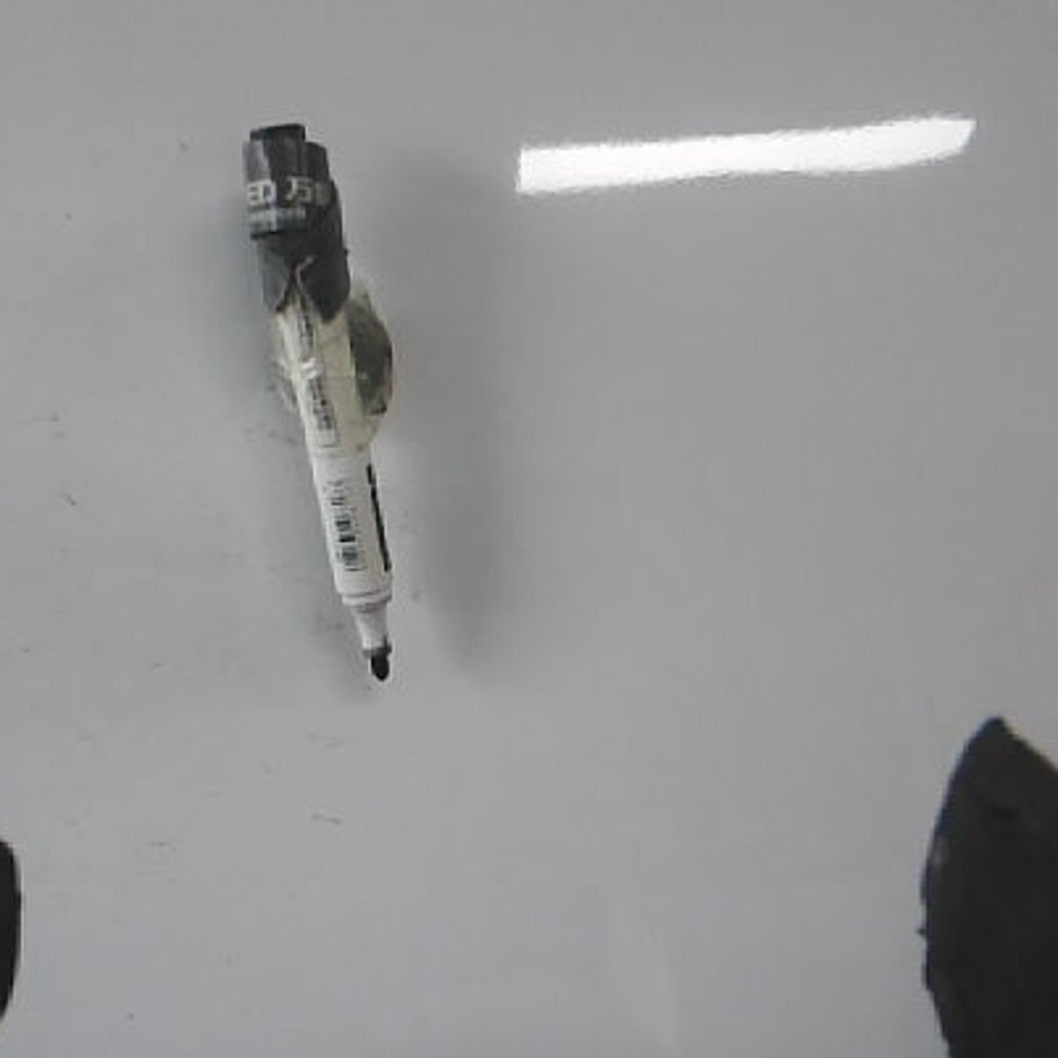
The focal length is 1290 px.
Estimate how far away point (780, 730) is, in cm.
35.9
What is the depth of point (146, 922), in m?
0.365
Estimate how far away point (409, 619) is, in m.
0.345
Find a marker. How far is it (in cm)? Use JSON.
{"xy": [327, 330], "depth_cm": 30.0}
